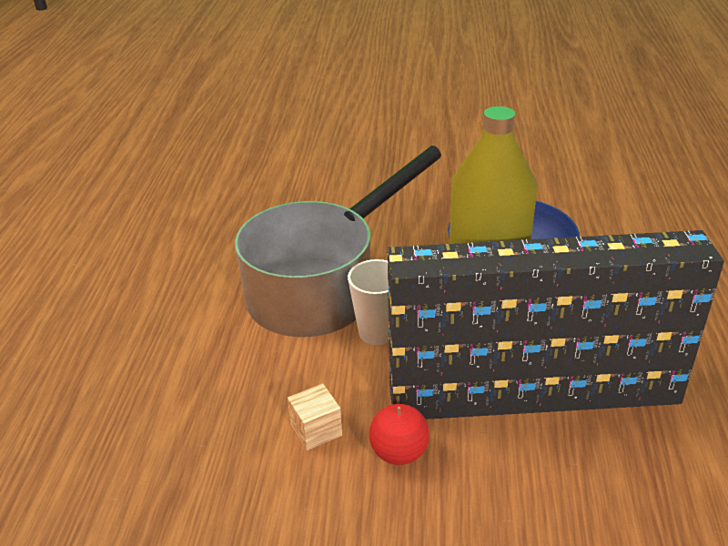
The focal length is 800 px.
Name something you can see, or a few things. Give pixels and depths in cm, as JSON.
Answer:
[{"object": "box", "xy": [548, 322], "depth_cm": 80.0}, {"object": "cup", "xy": [370, 302], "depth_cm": 92.7}, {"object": "cube", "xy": [315, 416], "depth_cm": 82.9}, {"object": "pot", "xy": [311, 251], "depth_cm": 111.3}]

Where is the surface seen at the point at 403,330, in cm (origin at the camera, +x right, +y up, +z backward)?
(4.0, -5.8, -79.7)

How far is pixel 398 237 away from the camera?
45.72 inches

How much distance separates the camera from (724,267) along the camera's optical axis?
3.541 ft

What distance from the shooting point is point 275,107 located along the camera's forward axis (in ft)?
5.011

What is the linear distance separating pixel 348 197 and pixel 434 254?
0.490 meters

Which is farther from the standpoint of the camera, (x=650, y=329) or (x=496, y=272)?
(x=650, y=329)

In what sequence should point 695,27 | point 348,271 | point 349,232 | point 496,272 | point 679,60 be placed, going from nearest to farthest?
1. point 496,272
2. point 348,271
3. point 349,232
4. point 679,60
5. point 695,27

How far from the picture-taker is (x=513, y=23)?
6.081 ft

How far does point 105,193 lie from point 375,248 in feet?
1.540

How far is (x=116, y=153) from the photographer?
1.399 meters

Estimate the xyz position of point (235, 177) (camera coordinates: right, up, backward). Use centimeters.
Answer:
(-21.3, 15.7, -131.7)

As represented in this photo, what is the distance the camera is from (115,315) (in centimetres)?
103.9

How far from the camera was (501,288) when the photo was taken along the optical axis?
30.37 inches

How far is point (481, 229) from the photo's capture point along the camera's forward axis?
0.811m

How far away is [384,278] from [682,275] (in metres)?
0.350

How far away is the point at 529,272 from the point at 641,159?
26.18 inches

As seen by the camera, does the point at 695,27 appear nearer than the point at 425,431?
No
